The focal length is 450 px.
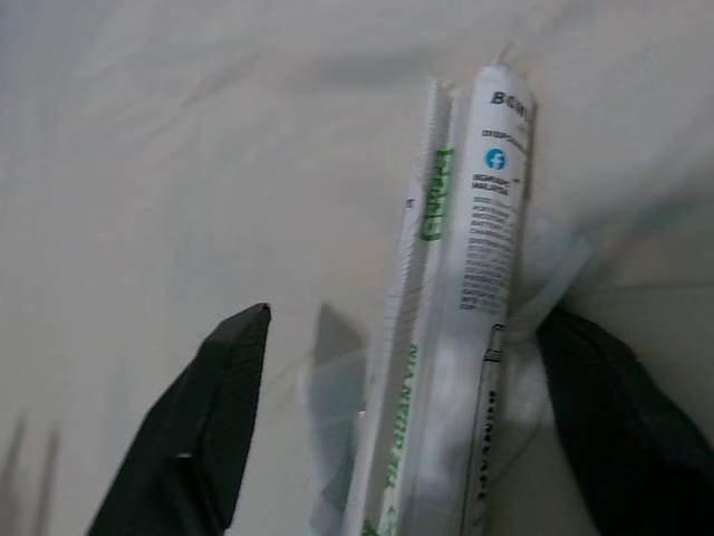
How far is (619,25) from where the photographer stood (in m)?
0.099

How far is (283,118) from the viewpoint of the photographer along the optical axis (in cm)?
14.5

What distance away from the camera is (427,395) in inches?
3.65

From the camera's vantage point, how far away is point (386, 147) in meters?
0.126

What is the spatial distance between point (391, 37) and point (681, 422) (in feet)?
0.374

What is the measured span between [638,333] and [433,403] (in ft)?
0.141

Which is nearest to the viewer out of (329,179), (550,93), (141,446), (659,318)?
(141,446)

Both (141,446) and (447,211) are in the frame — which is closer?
(141,446)

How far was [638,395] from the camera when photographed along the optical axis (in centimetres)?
7.2

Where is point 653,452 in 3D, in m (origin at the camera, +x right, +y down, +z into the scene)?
(0.044, 0.028, 0.066)

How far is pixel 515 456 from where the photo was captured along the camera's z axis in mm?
99

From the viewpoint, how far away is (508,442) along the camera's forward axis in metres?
0.100

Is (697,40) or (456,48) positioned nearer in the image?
(697,40)

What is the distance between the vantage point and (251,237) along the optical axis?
0.466ft

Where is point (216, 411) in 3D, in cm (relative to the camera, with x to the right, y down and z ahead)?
(-2.2, 2.4, 7.2)

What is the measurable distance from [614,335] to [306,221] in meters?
0.084

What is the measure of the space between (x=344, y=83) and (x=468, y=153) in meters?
0.055

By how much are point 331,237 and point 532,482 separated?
0.078 metres

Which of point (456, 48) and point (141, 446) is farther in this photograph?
point (456, 48)

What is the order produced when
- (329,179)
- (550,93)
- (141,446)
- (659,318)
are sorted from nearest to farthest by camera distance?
(141,446) → (659,318) → (550,93) → (329,179)

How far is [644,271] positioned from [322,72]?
0.104 meters

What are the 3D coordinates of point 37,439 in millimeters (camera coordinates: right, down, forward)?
(-141, 78, 199)

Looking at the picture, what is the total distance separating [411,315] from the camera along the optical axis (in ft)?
0.317
